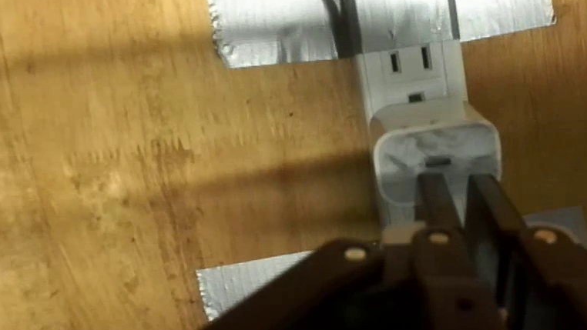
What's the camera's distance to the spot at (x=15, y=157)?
29.0 centimetres
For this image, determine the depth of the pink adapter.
I can't find the pink adapter in this picture.
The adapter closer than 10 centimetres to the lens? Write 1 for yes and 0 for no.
0
